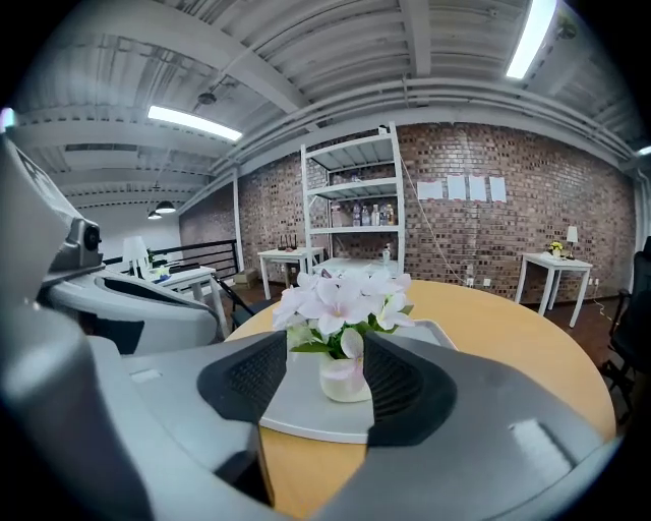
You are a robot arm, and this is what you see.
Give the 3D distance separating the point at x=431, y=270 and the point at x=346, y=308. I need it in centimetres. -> 199.0 centimetres
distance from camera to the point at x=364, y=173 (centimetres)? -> 181.1 centimetres
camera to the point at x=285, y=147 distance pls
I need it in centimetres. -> 224.4 centimetres
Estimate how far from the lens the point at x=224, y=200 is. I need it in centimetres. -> 322.3 centimetres
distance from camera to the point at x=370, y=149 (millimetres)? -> 1360 millimetres
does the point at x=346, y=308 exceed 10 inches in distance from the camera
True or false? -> False
